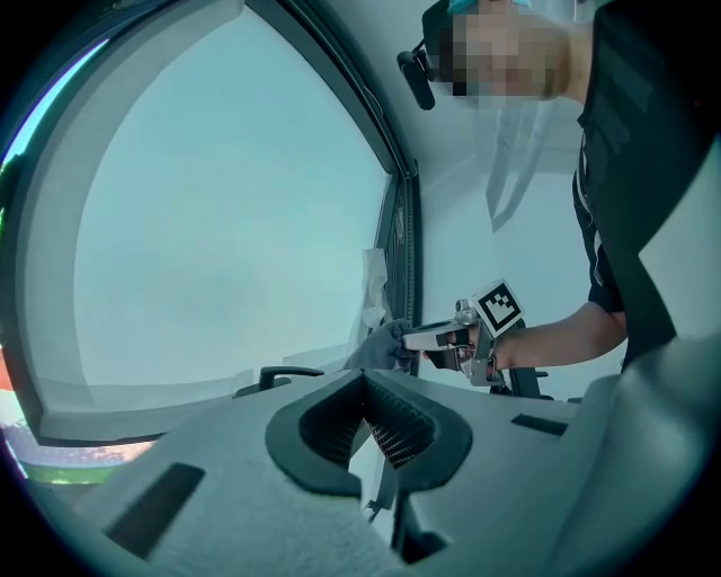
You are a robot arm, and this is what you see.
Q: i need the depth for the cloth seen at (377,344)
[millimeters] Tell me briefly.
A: The depth of the cloth seen at (377,344) is 268 millimeters.
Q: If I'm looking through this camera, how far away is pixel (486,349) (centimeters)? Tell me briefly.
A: Pixel (486,349) appears at a camera distance of 19.7 centimeters.
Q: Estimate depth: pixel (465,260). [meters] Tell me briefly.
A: Pixel (465,260) has a depth from the camera of 0.531 meters.
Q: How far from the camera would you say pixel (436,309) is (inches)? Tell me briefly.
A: The distance between the lens and pixel (436,309) is 22.2 inches.
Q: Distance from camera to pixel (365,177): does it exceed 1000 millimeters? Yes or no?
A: No.
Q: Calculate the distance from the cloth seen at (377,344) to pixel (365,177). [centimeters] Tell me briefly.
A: Going straight from the cloth seen at (377,344) to pixel (365,177) covers 53.9 centimeters.
